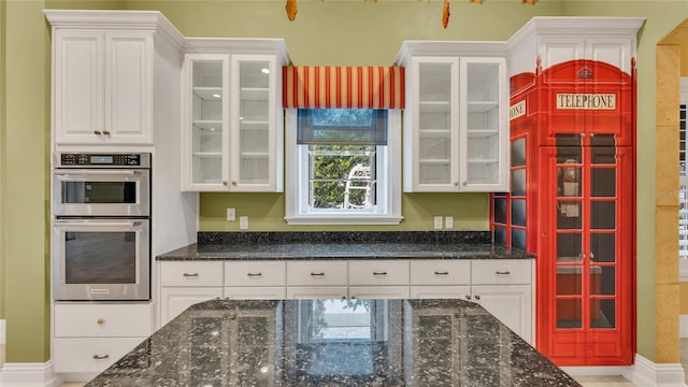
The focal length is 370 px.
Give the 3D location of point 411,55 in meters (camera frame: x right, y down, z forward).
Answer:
(0.55, -1.13, 3.04)

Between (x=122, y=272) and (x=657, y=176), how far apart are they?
3.76 m

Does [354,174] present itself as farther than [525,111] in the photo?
Yes

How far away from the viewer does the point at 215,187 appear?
2.97 metres

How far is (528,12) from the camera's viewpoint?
3430 millimetres

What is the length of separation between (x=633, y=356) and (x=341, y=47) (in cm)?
338

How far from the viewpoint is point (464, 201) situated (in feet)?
11.2

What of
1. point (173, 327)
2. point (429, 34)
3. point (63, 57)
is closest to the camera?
point (173, 327)

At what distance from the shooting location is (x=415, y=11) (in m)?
3.42

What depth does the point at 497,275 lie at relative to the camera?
2709 millimetres

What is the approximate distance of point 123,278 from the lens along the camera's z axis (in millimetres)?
2564

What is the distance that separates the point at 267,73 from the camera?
2.98 m

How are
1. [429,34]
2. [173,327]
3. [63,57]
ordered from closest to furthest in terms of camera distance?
[173,327] → [63,57] → [429,34]

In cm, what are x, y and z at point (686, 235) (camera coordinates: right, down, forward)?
(311, 39, 338)

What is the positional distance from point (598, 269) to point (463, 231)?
3.42ft

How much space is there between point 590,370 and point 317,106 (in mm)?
2971

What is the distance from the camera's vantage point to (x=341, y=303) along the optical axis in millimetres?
1361

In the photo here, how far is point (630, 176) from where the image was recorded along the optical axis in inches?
106

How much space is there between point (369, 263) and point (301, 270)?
0.49 meters

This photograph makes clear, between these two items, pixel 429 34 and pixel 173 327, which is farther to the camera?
pixel 429 34

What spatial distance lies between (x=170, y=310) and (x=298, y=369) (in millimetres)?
2112

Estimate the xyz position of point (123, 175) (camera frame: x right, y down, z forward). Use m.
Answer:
(-1.52, -0.12, 2.55)

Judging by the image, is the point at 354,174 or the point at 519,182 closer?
the point at 519,182
